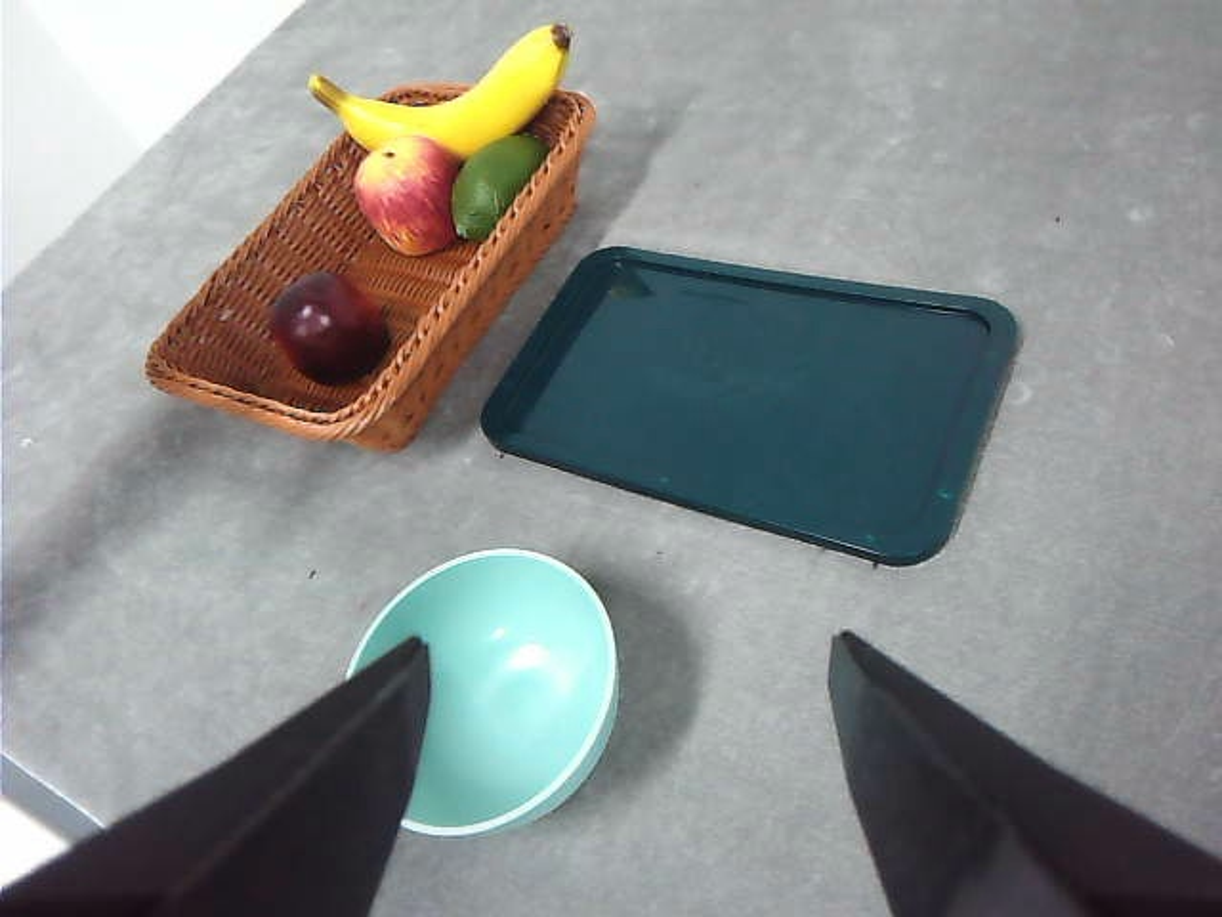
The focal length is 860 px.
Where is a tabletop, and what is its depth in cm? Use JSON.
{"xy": [1070, 633], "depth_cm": 35.4}
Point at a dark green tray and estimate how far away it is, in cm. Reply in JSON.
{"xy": [755, 392], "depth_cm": 46.4}
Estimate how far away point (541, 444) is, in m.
0.481
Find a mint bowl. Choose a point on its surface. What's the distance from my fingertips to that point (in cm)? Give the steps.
Where the fingertips would meet: at (633, 663), depth ~ 12.3 cm
Mint bowl: at (493, 690), depth ~ 40.7 cm
Ahead = object depth - fingertip depth = 40.7 - 12.3 = 28.4 cm
Right of the fingertips ~ -6.4 cm
Down from the fingertips ~ 8.1 cm
Straight-line distance = sqrt(ahead**2 + right**2 + down**2) = sqrt(28.4**2 + (-6.4)**2 + 8.1**2) = 30.2 cm
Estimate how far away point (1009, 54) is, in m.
0.571
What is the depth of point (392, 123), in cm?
57.0
